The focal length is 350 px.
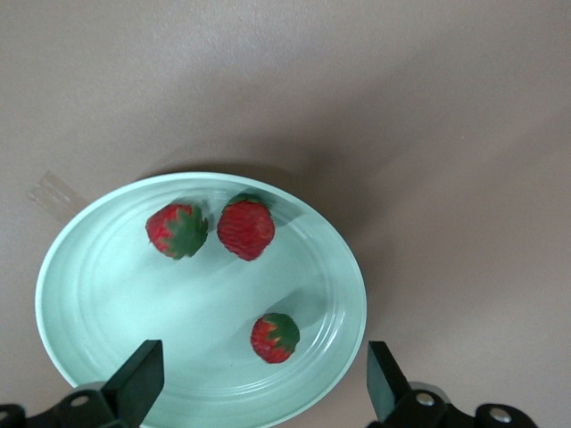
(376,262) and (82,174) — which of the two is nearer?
(82,174)

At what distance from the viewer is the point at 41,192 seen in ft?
0.66

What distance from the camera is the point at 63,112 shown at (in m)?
0.19

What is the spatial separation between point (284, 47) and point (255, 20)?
20mm

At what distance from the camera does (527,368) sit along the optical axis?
288 mm

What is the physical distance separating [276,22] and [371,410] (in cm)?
29.8

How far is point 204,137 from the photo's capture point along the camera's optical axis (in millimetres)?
197

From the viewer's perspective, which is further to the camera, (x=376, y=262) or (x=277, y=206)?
(x=376, y=262)

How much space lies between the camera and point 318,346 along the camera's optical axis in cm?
24.5

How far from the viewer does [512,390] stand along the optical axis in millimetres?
297

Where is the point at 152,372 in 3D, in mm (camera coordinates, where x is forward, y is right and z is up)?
(137, -54, -62)

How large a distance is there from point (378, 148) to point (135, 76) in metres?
0.14

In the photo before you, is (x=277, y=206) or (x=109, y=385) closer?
(x=109, y=385)

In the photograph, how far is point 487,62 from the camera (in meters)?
0.20

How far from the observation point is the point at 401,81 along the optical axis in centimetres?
19.5

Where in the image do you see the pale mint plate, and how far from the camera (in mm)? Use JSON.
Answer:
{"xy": [116, 294], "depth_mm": 223}

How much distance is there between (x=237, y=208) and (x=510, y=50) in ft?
0.58

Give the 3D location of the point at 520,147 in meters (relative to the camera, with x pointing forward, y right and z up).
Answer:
(0.215, 0.146, 0.044)
